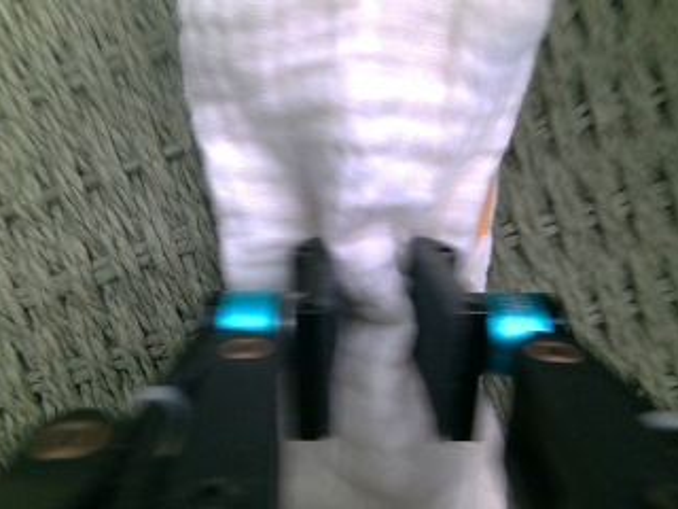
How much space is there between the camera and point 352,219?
0.311 ft

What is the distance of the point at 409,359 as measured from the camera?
0.095m

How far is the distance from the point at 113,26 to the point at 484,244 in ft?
0.323

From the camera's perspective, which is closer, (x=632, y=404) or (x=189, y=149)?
(x=632, y=404)

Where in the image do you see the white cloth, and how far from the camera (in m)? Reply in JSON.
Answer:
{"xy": [365, 136], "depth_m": 0.090}

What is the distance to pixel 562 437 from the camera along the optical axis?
0.185 feet

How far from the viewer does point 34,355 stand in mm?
111

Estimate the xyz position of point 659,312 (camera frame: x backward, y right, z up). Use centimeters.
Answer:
(-12.1, 8.3, -1.5)

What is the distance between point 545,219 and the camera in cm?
11.7

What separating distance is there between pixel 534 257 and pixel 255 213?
71 millimetres

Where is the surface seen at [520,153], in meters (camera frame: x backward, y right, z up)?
(-0.113, 0.044, 0.024)

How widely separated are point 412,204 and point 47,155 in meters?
0.086

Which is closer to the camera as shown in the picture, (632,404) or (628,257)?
(632,404)

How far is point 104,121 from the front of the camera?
10.6cm

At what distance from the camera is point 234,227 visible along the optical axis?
0.094m

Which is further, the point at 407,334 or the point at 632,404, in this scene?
the point at 407,334

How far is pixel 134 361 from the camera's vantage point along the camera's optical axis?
0.365 ft

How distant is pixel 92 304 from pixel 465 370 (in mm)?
87
